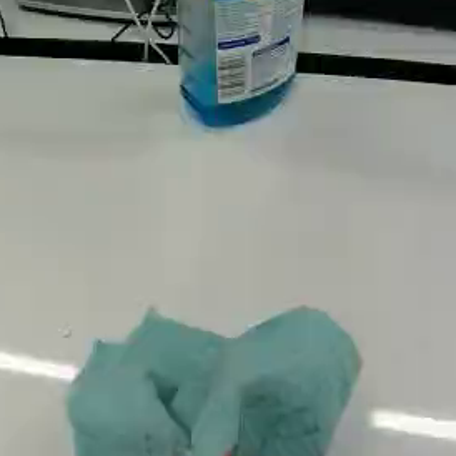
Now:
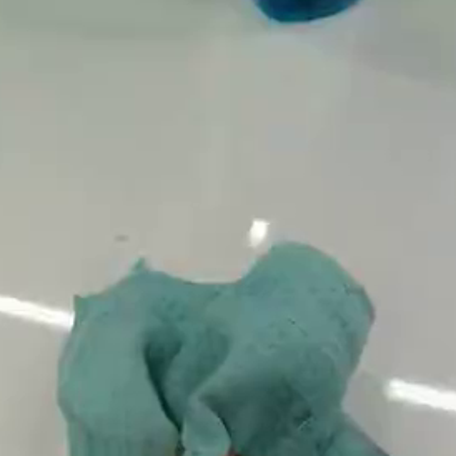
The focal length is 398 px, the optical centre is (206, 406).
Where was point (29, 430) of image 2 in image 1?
out of view
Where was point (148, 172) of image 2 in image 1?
[91, 272]
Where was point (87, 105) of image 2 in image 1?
[35, 212]
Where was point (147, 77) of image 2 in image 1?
[90, 184]
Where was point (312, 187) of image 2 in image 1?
[240, 279]
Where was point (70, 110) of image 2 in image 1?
[19, 218]
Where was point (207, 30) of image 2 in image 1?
[144, 138]
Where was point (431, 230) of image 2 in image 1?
[350, 314]
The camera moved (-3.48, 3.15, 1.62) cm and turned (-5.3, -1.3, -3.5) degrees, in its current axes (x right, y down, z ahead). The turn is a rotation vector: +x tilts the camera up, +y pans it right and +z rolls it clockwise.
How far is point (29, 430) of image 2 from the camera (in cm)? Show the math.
In image 1: out of view, so can't triangulate
Depth ≈ 23.1 cm
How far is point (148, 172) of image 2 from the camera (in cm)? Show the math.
In image 1: (91, 272)
Lens distortion: small
Corrected for the turn = (91, 272) rotated by (5.3, 1.3, 3.5) degrees = (106, 224)
Shift in y = 224 - 172 = 52 px
Pixels from centre = 224 - 406 = -182 px
Depth = (focal length * move down - pixels from centre * move ahead) / shift = (398 * 3.15 - (-182) * 1.62) / 52 = (1253.7 - (-294.84)) / 52 = 1548.54 / 52 = 29.8 cm
